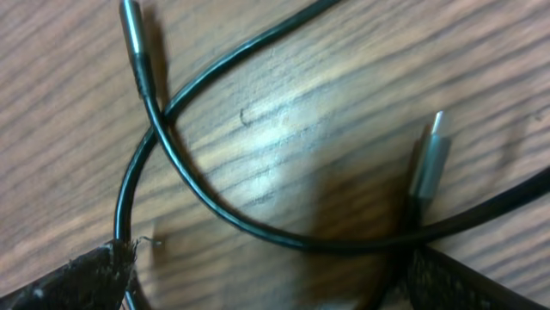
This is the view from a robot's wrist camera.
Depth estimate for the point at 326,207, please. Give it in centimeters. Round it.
10 cm
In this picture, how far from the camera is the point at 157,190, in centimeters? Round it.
12 cm
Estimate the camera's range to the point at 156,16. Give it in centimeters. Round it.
12 cm
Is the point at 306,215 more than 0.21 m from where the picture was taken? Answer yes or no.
no
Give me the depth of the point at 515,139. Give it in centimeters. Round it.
10 cm
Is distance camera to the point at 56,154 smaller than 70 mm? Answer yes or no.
no
